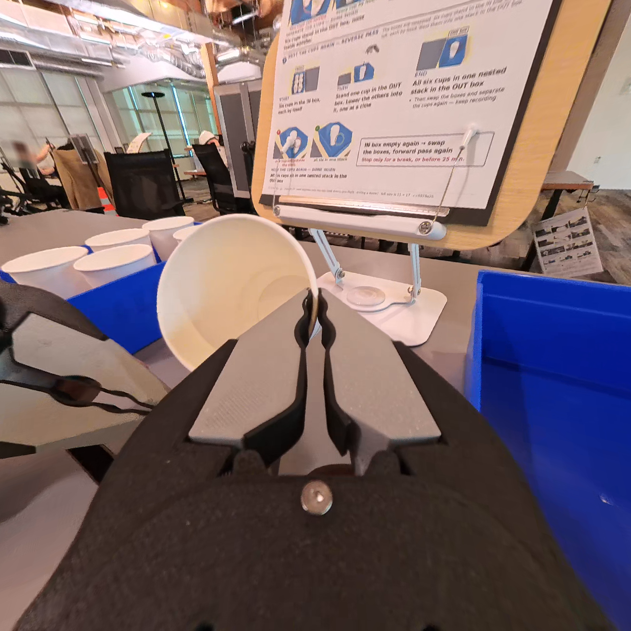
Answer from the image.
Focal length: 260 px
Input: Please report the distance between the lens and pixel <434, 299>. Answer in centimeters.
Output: 42.1 centimeters
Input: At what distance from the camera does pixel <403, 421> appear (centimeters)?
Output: 6.8 centimeters
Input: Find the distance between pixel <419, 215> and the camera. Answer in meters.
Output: 0.263 meters
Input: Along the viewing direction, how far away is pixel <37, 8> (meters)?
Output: 4.247 meters
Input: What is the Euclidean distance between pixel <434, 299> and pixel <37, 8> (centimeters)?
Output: 776.4 centimeters
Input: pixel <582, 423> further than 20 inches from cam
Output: no
